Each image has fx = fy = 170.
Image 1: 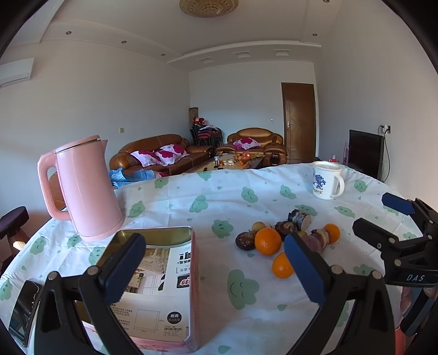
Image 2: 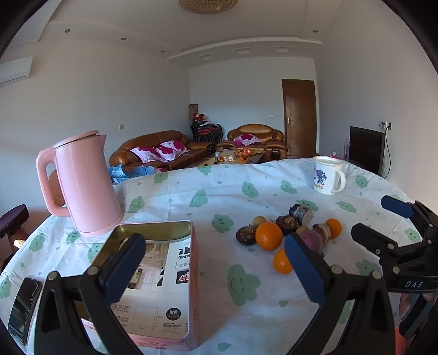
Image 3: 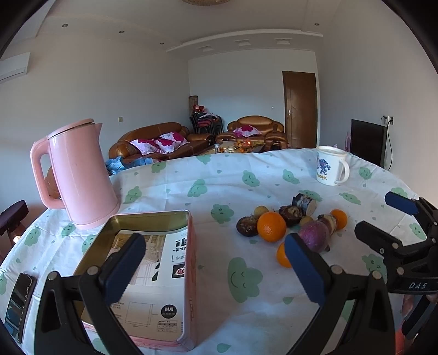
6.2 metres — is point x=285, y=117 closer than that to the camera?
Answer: yes
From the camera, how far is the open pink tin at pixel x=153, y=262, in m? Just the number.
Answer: 0.21
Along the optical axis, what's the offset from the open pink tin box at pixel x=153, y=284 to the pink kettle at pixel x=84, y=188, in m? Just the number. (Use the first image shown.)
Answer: 0.07
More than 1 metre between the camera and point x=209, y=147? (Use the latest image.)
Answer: yes
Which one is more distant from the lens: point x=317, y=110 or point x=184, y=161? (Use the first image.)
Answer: point x=317, y=110
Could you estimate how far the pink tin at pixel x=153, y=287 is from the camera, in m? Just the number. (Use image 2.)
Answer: 0.19
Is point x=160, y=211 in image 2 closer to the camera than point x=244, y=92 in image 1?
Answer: yes
